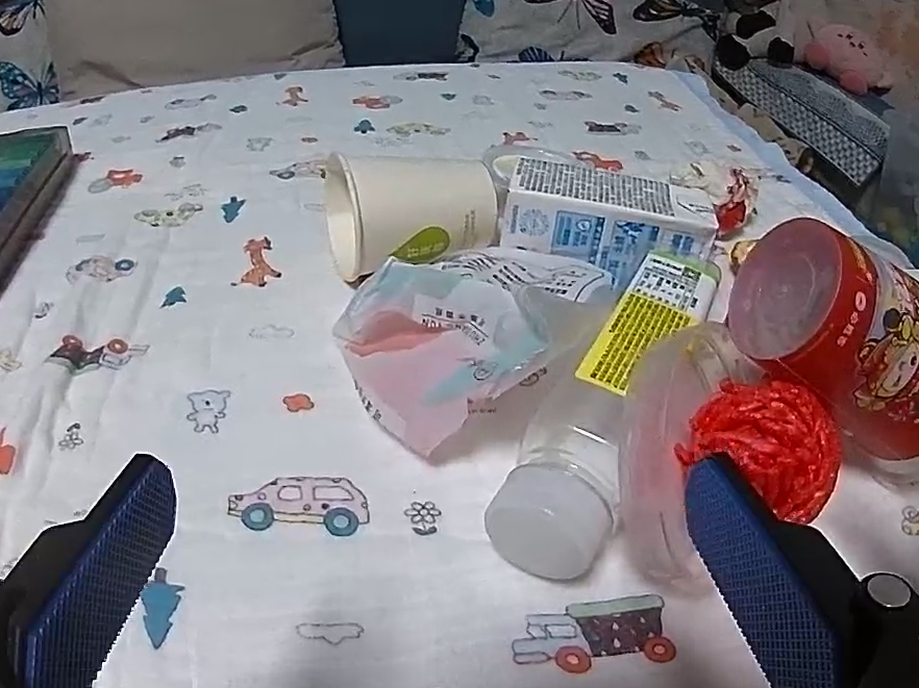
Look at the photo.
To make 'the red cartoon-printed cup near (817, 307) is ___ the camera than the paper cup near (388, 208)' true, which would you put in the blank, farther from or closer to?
closer to
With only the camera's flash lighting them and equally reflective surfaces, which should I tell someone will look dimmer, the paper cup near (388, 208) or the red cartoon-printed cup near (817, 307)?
the paper cup
